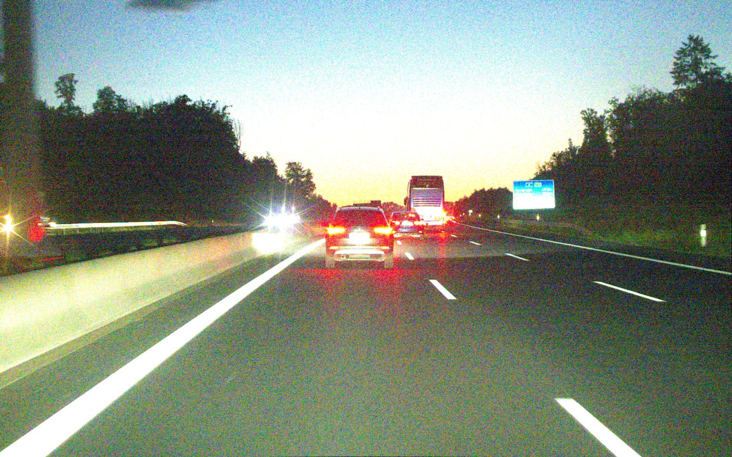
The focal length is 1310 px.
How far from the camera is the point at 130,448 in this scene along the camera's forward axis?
8.40 meters

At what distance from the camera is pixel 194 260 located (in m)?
25.8

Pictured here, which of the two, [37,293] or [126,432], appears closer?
[126,432]

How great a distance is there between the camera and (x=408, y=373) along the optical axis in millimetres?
12263

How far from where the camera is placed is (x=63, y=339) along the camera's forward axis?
13.9 m

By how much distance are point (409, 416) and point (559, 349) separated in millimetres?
5208

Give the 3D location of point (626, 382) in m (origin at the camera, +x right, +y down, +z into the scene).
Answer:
(2.40, 1.44, 11.92)

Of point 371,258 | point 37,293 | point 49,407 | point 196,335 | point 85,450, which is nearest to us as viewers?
point 85,450

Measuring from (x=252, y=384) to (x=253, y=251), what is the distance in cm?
2597

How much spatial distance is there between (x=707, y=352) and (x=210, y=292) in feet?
37.8

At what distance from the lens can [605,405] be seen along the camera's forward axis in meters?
10.3

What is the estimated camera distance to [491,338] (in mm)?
15746

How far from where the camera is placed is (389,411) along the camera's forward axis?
9.96 m

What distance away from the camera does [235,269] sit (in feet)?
103

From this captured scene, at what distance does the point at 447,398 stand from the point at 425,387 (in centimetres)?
71

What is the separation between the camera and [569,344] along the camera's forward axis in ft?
49.8

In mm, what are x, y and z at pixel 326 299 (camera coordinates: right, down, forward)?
(-629, 1280, 22087)

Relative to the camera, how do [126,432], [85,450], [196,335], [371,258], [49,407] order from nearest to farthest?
[85,450] < [126,432] < [49,407] < [196,335] < [371,258]

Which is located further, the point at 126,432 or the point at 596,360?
the point at 596,360

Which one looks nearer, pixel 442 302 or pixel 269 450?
pixel 269 450

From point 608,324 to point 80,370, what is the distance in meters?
8.18

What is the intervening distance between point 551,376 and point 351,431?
3565 mm

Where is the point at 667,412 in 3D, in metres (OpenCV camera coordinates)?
(2.35, 1.45, 10.08)
